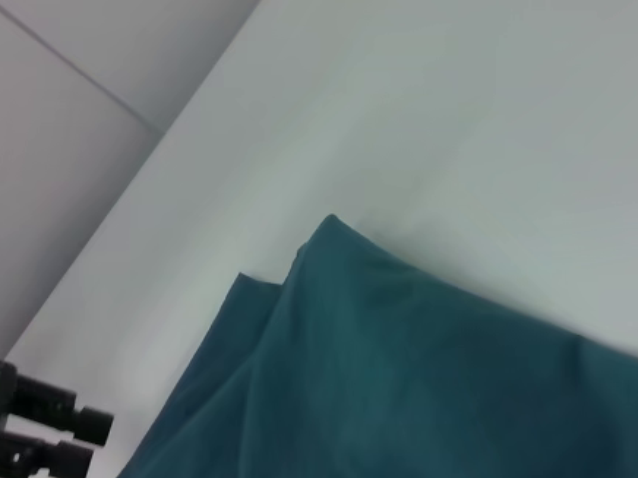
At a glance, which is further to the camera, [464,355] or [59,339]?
[59,339]

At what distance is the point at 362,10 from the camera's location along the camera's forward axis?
2.063ft

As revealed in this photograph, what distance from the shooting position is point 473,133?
453mm

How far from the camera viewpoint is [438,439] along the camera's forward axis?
13.37 inches

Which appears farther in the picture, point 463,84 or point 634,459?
point 463,84

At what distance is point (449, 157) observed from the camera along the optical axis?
0.457 metres

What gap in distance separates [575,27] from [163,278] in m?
0.327

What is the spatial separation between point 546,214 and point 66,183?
0.507 metres

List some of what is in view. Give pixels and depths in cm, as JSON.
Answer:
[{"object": "shirt", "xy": [452, 456], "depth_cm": 33.0}, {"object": "bench", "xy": [555, 92], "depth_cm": 42.4}]

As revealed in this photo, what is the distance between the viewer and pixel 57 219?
2.566 feet

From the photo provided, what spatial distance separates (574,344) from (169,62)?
1.834 ft

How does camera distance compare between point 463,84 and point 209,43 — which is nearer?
point 463,84

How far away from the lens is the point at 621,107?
0.386 metres

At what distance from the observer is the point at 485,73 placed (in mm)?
476

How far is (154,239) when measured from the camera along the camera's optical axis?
0.672 meters

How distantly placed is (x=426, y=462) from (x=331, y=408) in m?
0.068

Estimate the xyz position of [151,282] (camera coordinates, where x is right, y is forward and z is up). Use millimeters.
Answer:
(-118, 634, -31)

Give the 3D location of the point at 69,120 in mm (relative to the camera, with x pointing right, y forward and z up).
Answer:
(-209, 768, 100)
